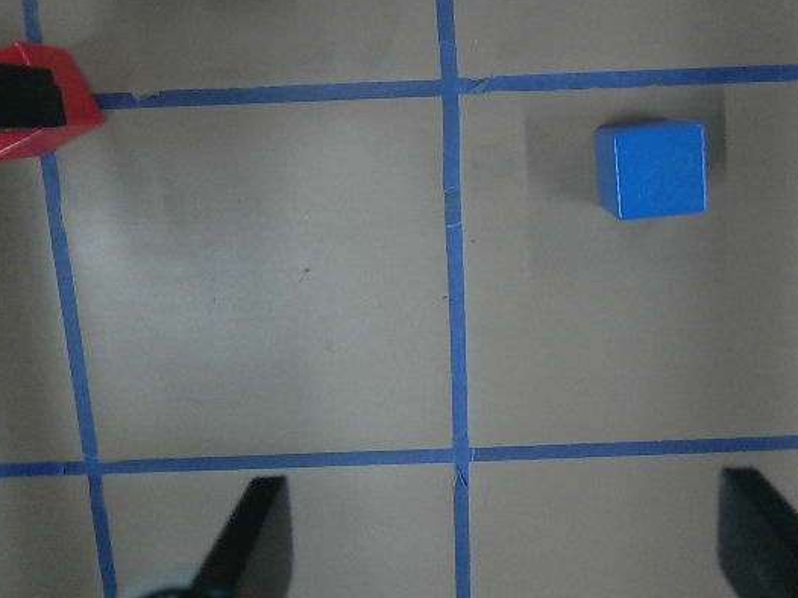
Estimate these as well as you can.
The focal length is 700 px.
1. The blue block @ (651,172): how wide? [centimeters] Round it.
6
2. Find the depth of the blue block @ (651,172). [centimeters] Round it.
38
